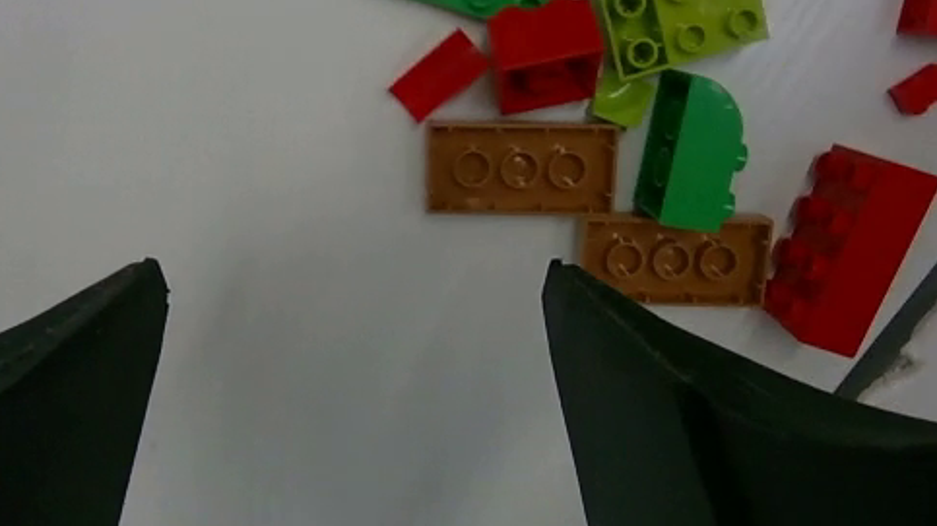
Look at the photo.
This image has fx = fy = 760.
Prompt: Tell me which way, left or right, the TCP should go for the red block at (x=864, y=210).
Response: Right.

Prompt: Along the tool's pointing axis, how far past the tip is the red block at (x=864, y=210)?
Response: 0.061 m.

